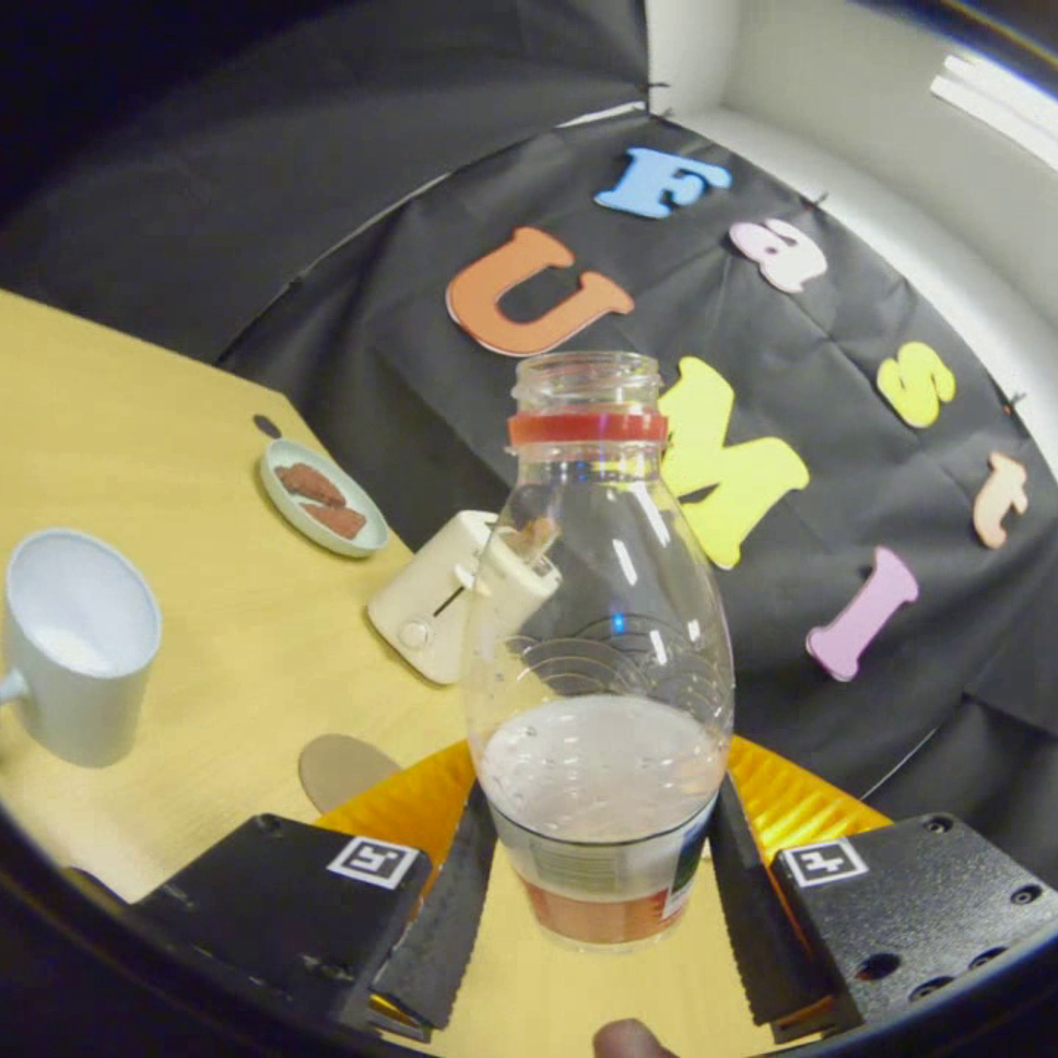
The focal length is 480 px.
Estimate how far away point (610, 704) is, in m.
0.09
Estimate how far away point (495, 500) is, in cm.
80.2
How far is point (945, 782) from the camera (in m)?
0.72
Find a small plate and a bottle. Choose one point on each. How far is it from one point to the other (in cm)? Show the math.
Small plate: at (284, 453), depth ≈ 56.4 cm
Bottle: at (597, 641), depth ≈ 8.8 cm
Gap in the image plane ≈ 48.1 cm
Depth gap = 56.4 - 8.8 = 47.6 cm
Straight-line distance = √(gap in the image plane² + depth gap²) = √(48.1² + 47.6²) = 67.7 cm
